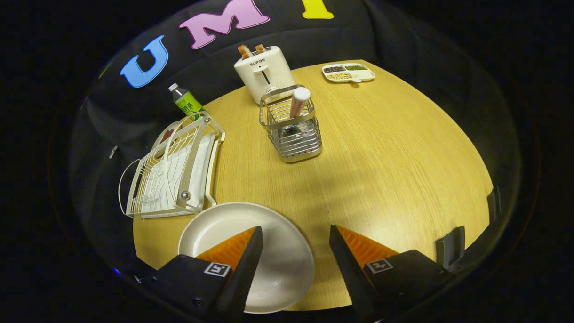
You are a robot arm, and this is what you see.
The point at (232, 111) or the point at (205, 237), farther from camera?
Farther: the point at (232, 111)

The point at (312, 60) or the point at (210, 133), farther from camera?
Farther: the point at (312, 60)

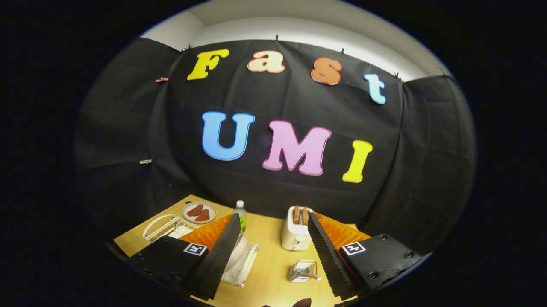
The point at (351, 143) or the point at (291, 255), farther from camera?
Farther: the point at (351, 143)

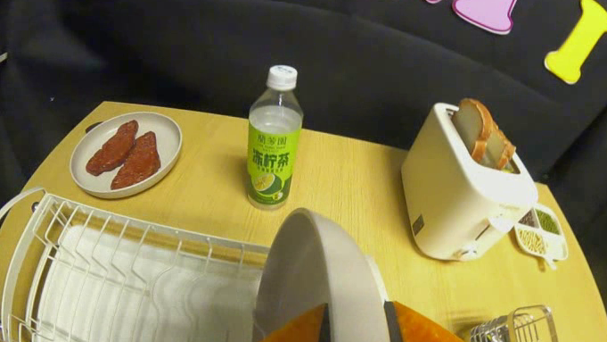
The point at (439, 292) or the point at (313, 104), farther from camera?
Farther: the point at (313, 104)

